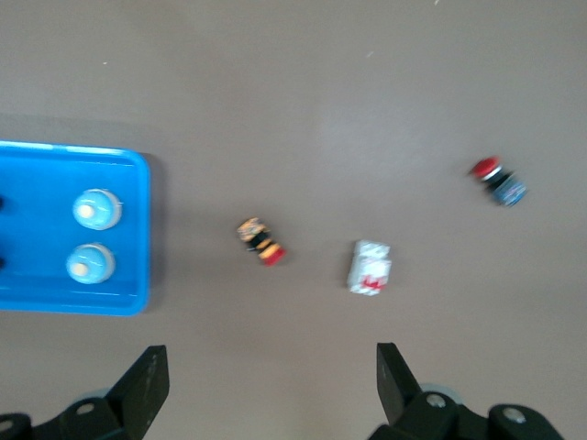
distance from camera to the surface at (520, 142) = 56.2 centimeters
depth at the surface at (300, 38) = 53.6 centimeters
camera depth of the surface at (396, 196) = 57.2 centimeters
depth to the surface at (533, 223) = 58.1 centimeters
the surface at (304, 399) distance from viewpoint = 62.4 centimeters
